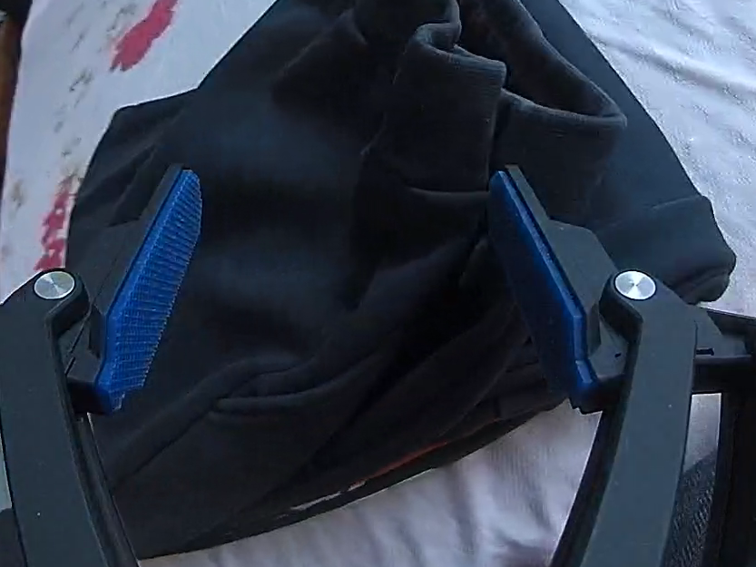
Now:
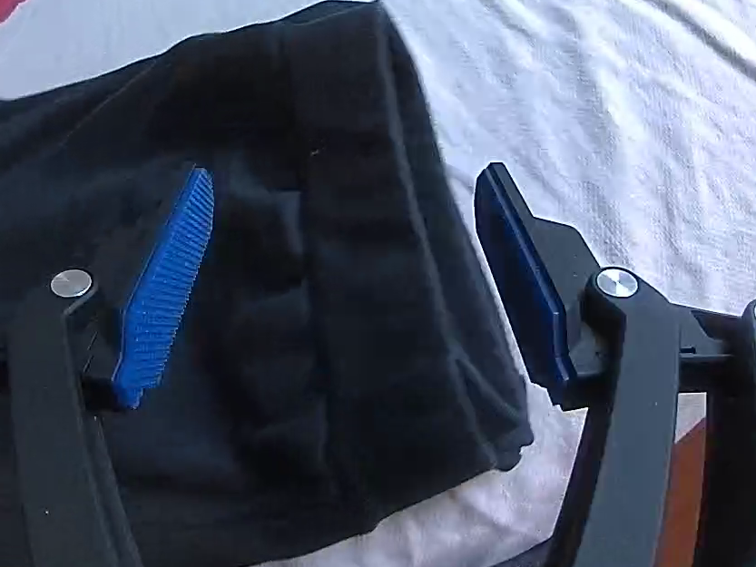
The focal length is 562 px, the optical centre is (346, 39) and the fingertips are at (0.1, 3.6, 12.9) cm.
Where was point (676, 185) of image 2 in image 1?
out of view
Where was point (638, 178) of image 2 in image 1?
out of view
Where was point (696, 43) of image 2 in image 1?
out of view
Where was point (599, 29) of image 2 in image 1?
out of view
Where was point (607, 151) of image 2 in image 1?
out of view
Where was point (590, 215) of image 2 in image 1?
[737, 43]
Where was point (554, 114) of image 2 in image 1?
out of view
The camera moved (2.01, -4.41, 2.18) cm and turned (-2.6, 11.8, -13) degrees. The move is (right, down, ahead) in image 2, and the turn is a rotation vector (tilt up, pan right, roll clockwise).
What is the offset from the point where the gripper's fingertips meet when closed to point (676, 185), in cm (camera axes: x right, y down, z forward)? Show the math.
In image 1: out of view, so can't triangulate
Depth by eye ≈ 18.9 cm
Right of the camera ≈ 13.0 cm
Down from the camera ≈ 5.8 cm
Offset = (right, down, depth) - fingertips = (13.0, 5.8, 18.9) - (0.1, 3.6, 12.9) = (12.9, 2.2, 6.0) cm
If I closed now, would that point be between the fingertips? no
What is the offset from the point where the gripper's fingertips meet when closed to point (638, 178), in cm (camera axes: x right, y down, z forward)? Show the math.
In image 1: out of view, so can't triangulate
Depth by eye ≈ 19.7 cm
Right of the camera ≈ 11.6 cm
Down from the camera ≈ 5.5 cm
Offset = (right, down, depth) - fingertips = (11.6, 5.5, 19.7) - (0.1, 3.6, 12.9) = (11.5, 1.9, 6.8) cm
If I closed now, would that point be between the fingertips? no
